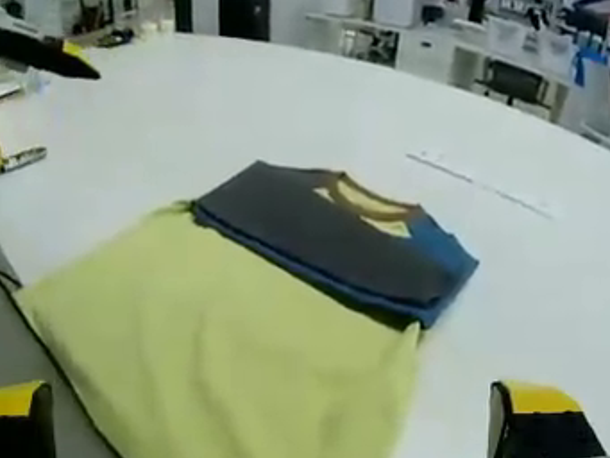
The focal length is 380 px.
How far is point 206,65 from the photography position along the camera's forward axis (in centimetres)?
105.6

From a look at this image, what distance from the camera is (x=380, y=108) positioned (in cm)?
81.8

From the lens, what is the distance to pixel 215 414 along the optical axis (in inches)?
9.96

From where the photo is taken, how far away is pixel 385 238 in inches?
17.16

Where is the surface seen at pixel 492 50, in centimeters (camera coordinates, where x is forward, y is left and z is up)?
(199.2, -121.2, 110.4)

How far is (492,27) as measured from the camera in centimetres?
191.2

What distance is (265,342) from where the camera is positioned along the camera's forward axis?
31.3 cm

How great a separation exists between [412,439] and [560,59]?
8.173 feet

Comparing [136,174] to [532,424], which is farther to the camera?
[136,174]

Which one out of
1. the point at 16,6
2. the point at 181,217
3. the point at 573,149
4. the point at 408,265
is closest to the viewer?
the point at 408,265

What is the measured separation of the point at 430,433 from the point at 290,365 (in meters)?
0.128

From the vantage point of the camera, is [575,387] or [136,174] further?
[136,174]

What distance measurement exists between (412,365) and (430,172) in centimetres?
37.5

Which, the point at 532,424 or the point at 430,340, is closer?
the point at 532,424

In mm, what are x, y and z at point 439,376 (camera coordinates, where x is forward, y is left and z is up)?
(296, -118, -127)

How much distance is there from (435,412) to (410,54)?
2432 mm

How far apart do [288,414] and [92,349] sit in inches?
7.00

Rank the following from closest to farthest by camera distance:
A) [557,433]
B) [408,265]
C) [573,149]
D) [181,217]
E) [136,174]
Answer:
[557,433] < [408,265] < [181,217] < [136,174] < [573,149]

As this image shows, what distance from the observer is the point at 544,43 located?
1810 mm

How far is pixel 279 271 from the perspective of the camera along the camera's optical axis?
38.5cm

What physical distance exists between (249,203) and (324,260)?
130mm

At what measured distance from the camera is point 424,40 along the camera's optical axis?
7.046 feet

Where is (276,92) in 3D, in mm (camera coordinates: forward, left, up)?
(859, 64, 326)
